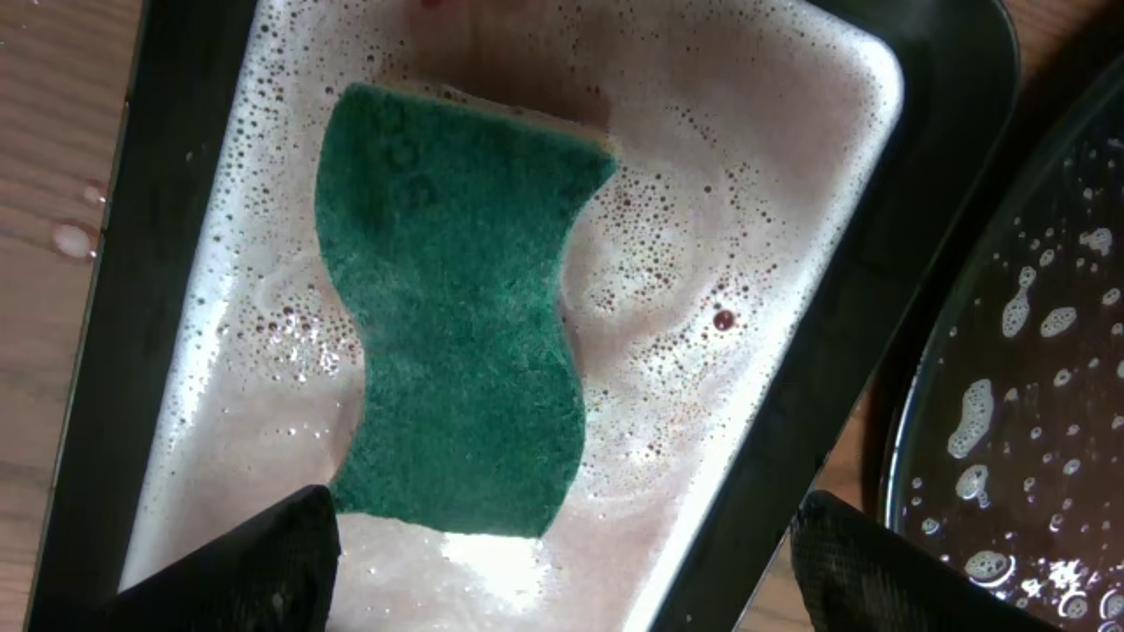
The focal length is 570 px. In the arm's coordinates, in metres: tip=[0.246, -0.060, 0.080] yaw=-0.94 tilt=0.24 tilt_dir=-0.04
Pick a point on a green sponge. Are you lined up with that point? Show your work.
Green sponge: pixel (453, 185)
Spot straight below the gripper: (525, 381)
Gap right in the image: about -0.017 m
Gap up in the image: about 0.052 m
Image right, in the arm's axes = (cos(yaw), sin(yaw)) = (cos(-0.94), sin(-0.94)) = (0.590, -0.808)
Image up, in the arm's axes = (-sin(yaw), cos(yaw)) = (0.808, 0.590)
Move = gap right * image right + gap up * image up = -0.017 * (0.590, -0.808) + 0.052 * (0.808, 0.590) = (0.032, 0.044) m
Goal = tip + move = (0.246, -0.060) + (0.032, 0.044) = (0.278, -0.016) m
Length of the move = sqrt(0.032^2 + 0.044^2) = 0.054 m
Lined up (within 0.02 m)? 0.054 >= 0.02, so no
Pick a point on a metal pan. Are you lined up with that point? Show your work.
Metal pan: pixel (794, 107)
Spot straight below the gripper: (525, 381)
Gap right in the image: about 0.083 m
Gap up in the image: about 0.075 m
Image right, in the arm's axes = (cos(yaw), sin(yaw)) = (cos(-0.94), sin(-0.94)) = (0.590, -0.808)
Image up, in the arm's axes = (-sin(yaw), cos(yaw)) = (0.808, 0.590)
Move = gap right * image right + gap up * image up = 0.083 * (0.590, -0.808) + 0.075 * (0.808, 0.590) = (0.110, -0.023) m
Goal = tip + move = (0.246, -0.060) + (0.110, -0.023) = (0.356, -0.083) m
Length of the move = sqrt(0.110^2 + (-0.023)^2) = 0.112 m
Lined up (within 0.02 m)? 0.112 >= 0.02, so no
